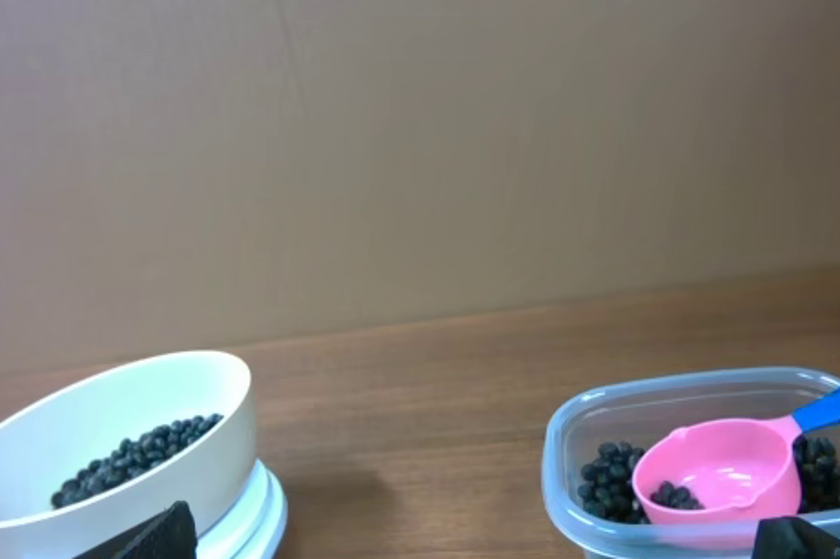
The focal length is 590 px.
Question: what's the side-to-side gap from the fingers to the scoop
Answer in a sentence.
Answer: The side offset from the fingertips to the scoop works out to 11.8 cm right.

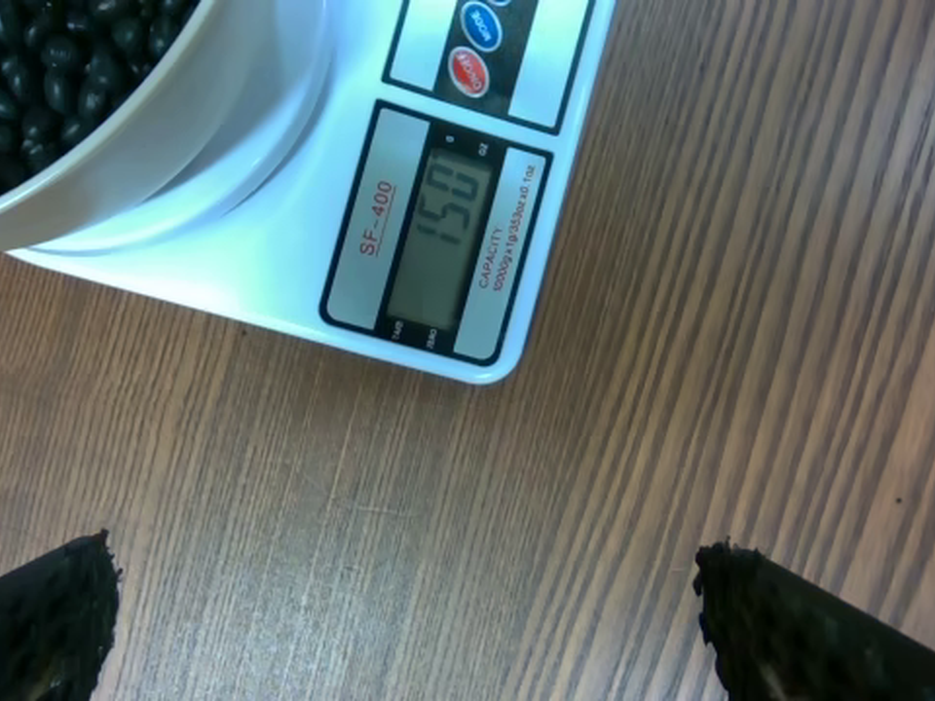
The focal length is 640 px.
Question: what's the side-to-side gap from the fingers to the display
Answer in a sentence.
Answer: The side offset from the fingertips to the display works out to 0.6 cm right.

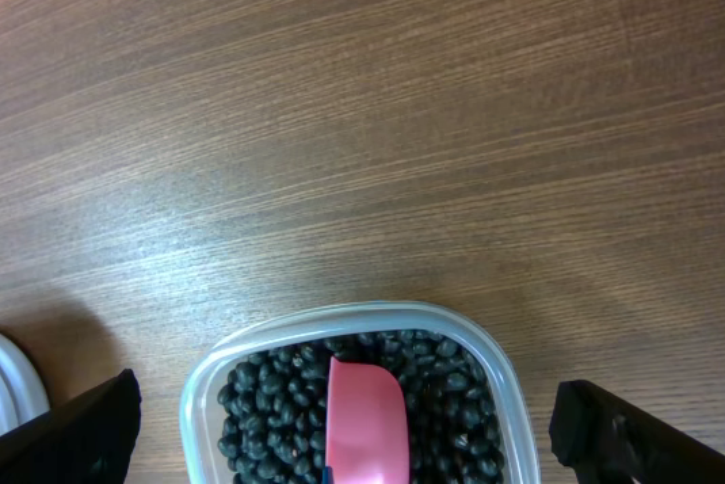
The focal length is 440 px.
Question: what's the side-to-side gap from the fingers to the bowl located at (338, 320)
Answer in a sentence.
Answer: The side offset from the fingertips to the bowl located at (338, 320) works out to 0.7 cm left.

